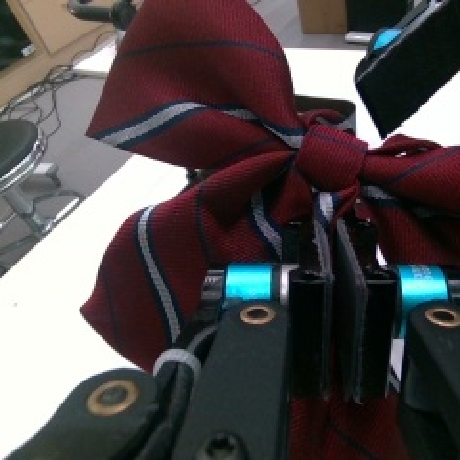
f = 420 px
### will need to grip the knot at <332, 154>, how wide is it
roughly 0.013 m

### In this picture, how far from the camera is the knot at <332, 154>?
roughly 0.087 m

